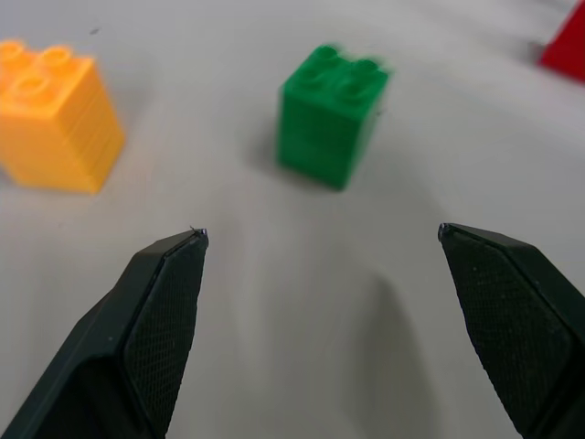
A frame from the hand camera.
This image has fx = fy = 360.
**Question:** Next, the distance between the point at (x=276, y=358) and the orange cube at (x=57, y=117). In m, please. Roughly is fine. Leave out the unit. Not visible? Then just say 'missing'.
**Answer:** 0.10

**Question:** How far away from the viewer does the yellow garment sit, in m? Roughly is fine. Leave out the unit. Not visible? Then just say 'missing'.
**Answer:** missing

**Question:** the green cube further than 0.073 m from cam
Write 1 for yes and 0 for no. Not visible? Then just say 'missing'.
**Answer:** 1

